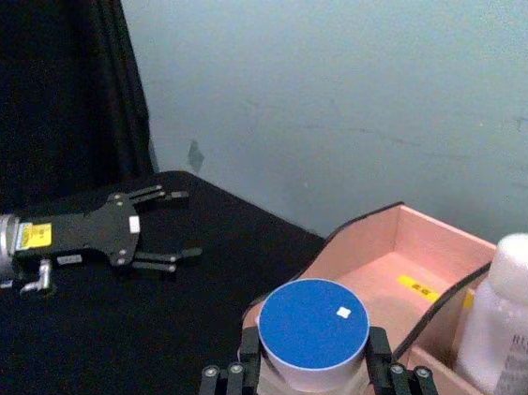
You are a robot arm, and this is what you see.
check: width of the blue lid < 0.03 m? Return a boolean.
False
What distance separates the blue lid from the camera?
About 0.151 m
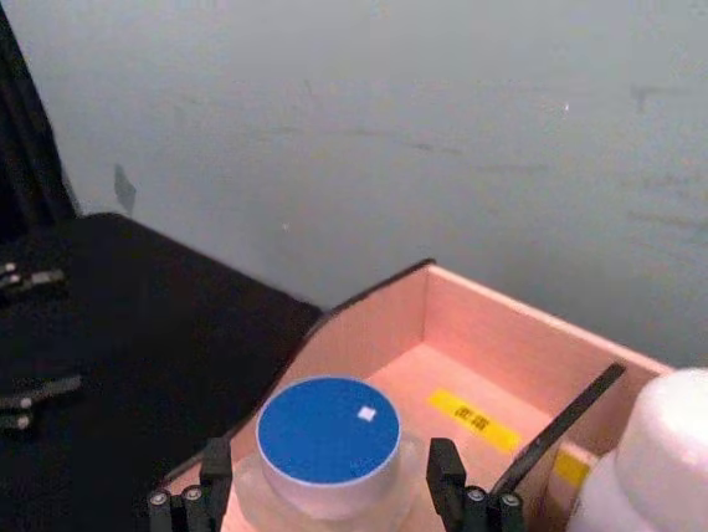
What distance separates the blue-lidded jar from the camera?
About 0.149 m
